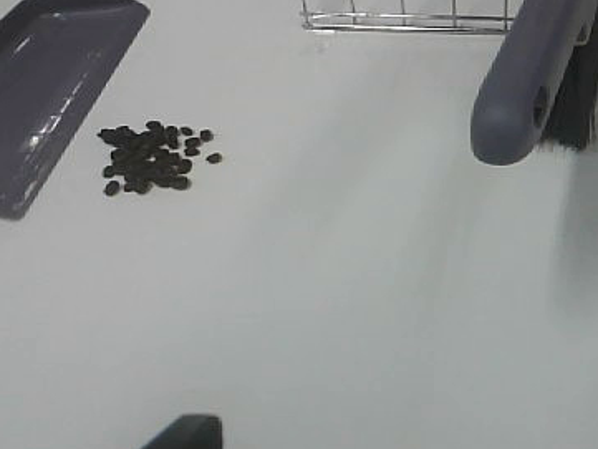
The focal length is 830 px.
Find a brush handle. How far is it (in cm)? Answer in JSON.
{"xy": [544, 28], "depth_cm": 36.1}
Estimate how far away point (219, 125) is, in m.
0.541
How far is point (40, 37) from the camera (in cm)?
62.2
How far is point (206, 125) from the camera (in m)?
0.543
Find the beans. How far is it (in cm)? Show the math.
Position in the image: (153, 159)
Opposite edges: (110, 161), (201, 153)
Span in the image = √((201 - 110)² + (161 - 153)²) = 91 px
Physical span ≈ 5.7 cm
Distance = focal length · physical span / span in the image = 830 · 5.7 / 91 = 52.0 cm
